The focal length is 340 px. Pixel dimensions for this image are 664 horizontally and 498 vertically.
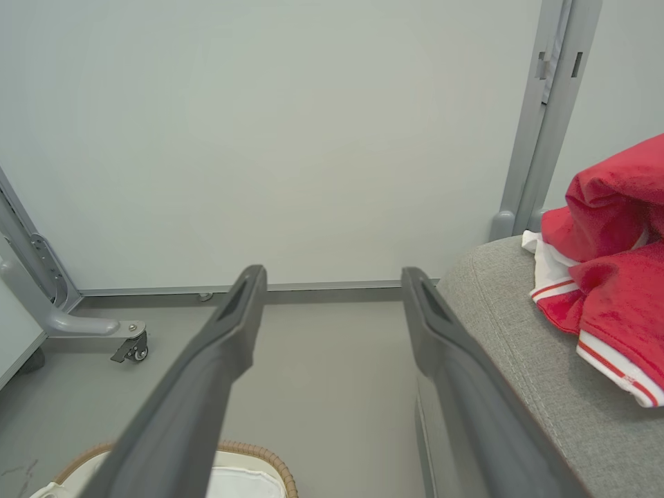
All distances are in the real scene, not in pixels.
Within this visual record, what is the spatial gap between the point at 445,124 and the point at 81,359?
875 mm

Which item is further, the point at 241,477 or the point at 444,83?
the point at 444,83

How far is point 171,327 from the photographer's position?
77.5 cm

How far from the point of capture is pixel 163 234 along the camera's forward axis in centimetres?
69.5

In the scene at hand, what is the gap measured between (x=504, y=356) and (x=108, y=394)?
0.705 meters

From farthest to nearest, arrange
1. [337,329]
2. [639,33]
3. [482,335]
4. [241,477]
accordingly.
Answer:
[337,329] > [639,33] > [241,477] > [482,335]

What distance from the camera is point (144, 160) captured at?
1.994 ft

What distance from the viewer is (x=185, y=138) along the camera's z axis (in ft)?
1.919

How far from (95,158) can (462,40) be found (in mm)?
658

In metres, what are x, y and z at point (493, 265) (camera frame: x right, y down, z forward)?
(0.168, 0.018, 0.356)

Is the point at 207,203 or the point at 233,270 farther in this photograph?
the point at 233,270

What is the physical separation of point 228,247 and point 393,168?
0.372 meters

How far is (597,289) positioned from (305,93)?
472 millimetres

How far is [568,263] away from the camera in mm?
282

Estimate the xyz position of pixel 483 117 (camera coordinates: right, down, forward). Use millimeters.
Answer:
(249, -215, 558)

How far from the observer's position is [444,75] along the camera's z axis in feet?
1.724

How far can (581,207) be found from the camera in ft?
0.800

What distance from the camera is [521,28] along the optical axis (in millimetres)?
488

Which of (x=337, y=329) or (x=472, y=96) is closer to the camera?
(x=472, y=96)

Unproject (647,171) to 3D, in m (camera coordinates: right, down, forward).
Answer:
(0.184, -0.045, 0.196)

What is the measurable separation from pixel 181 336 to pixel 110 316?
231mm

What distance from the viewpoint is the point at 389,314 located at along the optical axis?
30.03 inches

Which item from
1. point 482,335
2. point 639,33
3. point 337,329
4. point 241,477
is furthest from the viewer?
point 337,329
